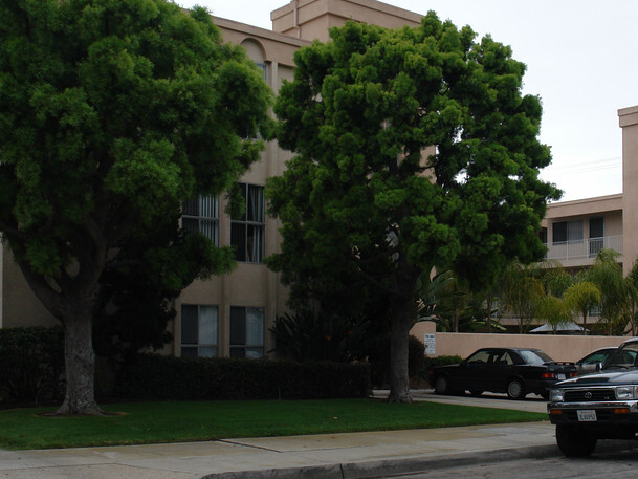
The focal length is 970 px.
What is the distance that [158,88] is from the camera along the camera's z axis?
15359 mm

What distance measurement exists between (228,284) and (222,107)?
9.09 meters

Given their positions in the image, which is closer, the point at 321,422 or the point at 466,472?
the point at 466,472

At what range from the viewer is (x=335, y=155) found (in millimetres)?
20720

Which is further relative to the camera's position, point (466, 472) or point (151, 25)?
point (151, 25)

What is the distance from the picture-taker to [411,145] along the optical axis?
2091 cm

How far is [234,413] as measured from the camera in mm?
18496

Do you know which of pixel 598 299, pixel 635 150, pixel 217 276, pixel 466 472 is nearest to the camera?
pixel 466 472

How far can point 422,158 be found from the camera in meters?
22.6

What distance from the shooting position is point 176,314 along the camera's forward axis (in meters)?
23.0

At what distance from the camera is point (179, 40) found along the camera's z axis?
54.3ft

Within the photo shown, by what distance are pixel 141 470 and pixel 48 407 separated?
763 cm

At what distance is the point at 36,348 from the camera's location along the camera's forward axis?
19591 millimetres

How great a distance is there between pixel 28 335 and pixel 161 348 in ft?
12.2

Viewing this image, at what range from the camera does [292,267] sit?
2250 cm

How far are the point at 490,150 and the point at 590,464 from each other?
8.52 meters

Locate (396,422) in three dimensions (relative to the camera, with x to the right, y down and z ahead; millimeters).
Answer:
(1435, 3377, 17886)

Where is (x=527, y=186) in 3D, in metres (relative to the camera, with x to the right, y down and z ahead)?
(4.61, -1.18, 21.18)

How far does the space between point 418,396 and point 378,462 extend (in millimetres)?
14128

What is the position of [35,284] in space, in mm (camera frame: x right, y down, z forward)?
(-5174, 815, 17830)

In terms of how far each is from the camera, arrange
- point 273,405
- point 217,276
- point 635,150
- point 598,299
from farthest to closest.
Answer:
point 635,150 → point 598,299 → point 217,276 → point 273,405

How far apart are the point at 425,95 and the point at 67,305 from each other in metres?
8.78

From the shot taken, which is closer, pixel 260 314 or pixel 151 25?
pixel 151 25
